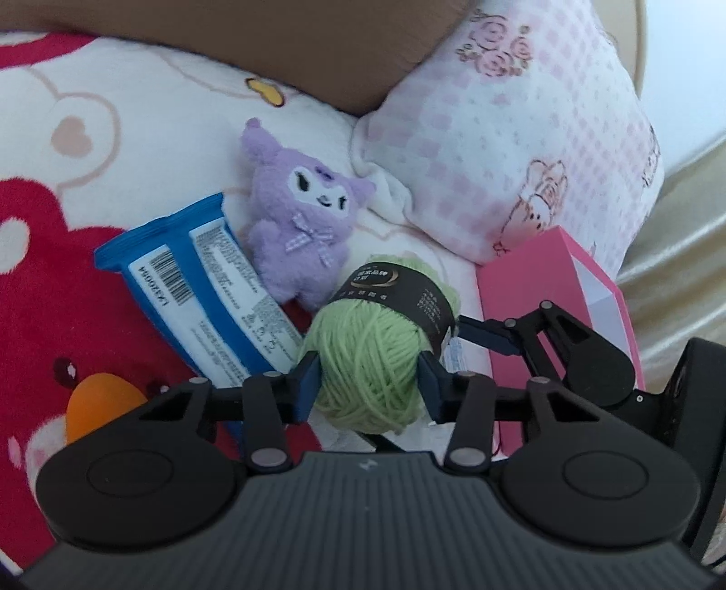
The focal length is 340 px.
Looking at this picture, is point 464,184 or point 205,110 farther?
point 464,184

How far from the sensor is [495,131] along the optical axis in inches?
11.05

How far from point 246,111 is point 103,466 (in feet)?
0.833

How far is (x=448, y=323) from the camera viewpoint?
16.8cm

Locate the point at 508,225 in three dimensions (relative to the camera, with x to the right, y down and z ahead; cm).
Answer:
(15.2, -5.8, 33.8)

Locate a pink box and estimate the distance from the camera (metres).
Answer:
(558, 291), 0.271 metres

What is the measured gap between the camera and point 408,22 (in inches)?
9.14

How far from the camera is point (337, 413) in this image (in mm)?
146

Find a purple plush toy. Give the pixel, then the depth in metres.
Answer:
(304, 227), 0.190 metres

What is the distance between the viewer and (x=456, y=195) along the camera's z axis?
290mm

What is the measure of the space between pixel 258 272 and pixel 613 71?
0.488 meters

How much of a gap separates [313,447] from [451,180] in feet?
0.770

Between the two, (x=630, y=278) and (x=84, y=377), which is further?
(x=630, y=278)

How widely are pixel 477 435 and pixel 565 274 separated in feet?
0.850

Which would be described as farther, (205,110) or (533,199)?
(533,199)

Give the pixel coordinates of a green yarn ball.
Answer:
(372, 359)

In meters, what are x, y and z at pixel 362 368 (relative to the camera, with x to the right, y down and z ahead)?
(-0.002, 0.037, 0.140)

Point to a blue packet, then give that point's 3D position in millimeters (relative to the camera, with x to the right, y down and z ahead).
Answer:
[204,300], at (-76, 9, 146)

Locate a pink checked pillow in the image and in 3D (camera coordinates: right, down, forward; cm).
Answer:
[522,150], at (16.0, -13.3, 30.4)

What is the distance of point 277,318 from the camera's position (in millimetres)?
180

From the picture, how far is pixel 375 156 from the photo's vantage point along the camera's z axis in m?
0.289

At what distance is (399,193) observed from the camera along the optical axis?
0.281 m
